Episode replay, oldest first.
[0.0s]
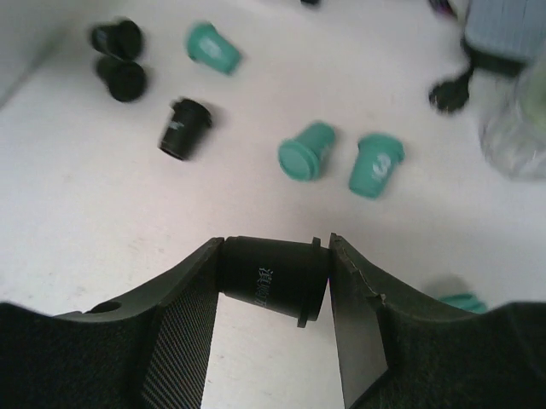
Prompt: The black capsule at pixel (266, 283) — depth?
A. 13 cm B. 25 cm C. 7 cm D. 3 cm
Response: A

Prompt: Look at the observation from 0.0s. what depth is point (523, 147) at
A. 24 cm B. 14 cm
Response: A

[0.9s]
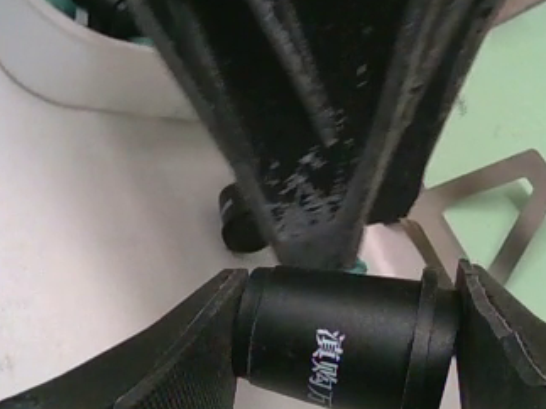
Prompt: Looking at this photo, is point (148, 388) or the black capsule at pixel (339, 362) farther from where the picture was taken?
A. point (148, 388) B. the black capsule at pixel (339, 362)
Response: B

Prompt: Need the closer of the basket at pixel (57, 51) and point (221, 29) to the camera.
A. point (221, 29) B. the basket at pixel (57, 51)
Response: A

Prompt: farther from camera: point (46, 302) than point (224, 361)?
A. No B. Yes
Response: B

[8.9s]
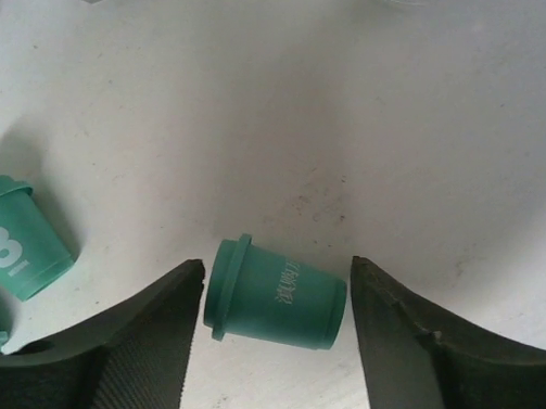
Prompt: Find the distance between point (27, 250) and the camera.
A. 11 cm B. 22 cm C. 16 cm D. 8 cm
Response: C

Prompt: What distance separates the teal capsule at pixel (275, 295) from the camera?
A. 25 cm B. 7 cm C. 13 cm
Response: C

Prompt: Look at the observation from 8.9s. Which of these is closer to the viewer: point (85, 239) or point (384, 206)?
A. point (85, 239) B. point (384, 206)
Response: B

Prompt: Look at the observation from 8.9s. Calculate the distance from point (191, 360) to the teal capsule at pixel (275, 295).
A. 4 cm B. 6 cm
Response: B

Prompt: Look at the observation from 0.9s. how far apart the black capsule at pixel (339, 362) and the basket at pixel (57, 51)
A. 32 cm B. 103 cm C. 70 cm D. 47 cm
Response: A

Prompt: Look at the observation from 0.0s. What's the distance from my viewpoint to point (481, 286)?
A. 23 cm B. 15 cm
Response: A

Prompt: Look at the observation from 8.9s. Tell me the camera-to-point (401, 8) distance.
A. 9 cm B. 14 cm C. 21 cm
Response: B

